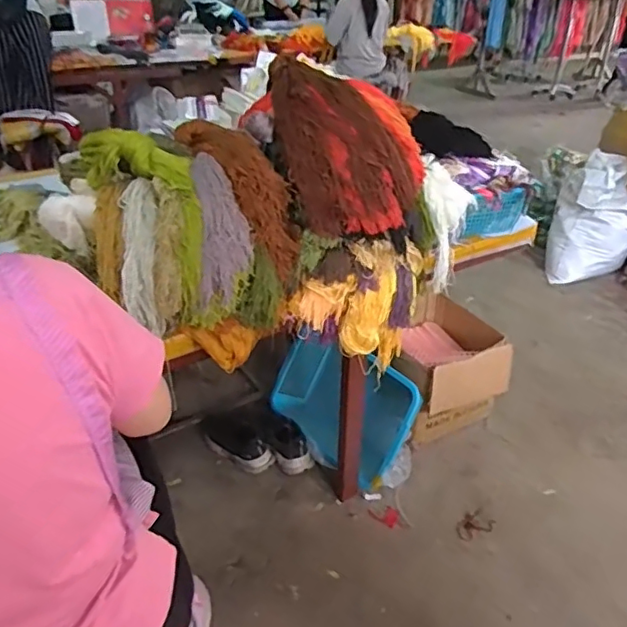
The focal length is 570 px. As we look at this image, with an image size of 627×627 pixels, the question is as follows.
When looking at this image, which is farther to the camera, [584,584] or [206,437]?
[206,437]

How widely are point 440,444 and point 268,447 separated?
489 millimetres

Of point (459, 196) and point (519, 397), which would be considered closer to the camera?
point (459, 196)

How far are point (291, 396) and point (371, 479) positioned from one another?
1.258 ft

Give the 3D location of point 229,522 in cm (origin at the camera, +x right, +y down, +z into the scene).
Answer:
(-20.3, 51.2, 140.6)

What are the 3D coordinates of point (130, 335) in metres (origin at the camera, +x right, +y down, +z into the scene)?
(-0.197, 0.024, 0.632)

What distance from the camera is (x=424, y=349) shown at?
1.806m

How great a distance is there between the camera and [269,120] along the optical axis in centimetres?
102.5

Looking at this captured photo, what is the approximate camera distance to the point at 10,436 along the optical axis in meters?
0.509

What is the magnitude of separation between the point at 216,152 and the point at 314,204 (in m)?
0.187

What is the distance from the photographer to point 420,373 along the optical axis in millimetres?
1421

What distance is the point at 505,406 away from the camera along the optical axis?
1773 millimetres

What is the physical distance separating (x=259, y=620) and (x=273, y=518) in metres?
0.256

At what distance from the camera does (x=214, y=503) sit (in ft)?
4.819

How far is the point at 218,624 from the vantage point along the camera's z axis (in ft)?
3.900

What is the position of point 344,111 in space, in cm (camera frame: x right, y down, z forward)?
(5.6, -35.3, 99.6)

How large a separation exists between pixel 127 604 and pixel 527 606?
913 mm

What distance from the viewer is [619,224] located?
2295mm

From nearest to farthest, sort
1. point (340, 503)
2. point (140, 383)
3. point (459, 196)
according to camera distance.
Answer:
point (140, 383)
point (459, 196)
point (340, 503)

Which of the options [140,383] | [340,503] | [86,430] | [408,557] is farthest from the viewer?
[340,503]

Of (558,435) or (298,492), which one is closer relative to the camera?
(298,492)

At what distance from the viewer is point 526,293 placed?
2337mm

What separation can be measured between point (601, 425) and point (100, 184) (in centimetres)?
155.8
